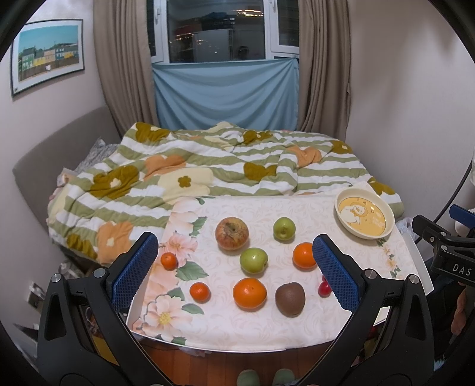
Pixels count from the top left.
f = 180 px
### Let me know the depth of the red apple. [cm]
In this image, the depth of the red apple is roughly 36.2 cm.

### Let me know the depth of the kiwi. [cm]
In this image, the depth of the kiwi is roughly 25.3 cm.

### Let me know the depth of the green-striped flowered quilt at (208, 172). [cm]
In this image, the depth of the green-striped flowered quilt is roughly 90.8 cm.

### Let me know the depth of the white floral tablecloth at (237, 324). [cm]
In this image, the depth of the white floral tablecloth is roughly 25.1 cm.

